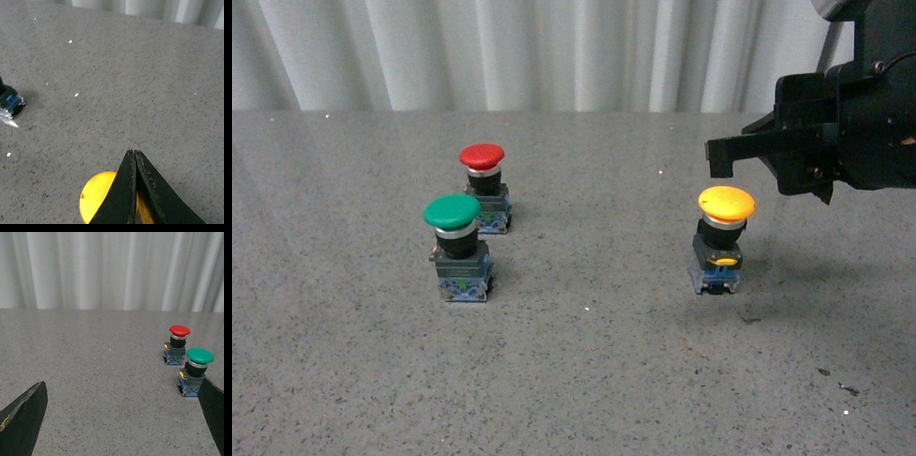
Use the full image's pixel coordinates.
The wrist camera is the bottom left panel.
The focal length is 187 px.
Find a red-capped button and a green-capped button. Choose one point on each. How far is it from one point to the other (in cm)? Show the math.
Red-capped button: pixel (180, 331), depth ≈ 34.9 cm
Green-capped button: pixel (200, 356), depth ≈ 27.2 cm
Offset across the image ≈ 4.3 cm
Depth offset = 34.9 − 27.2 = 7.7 cm
Straight-line distance = √(offset across the image² + depth offset²) = √(4.3² + 7.7²) = 8.8 cm
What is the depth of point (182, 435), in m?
0.241
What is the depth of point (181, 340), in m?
0.352
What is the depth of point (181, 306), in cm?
69.2
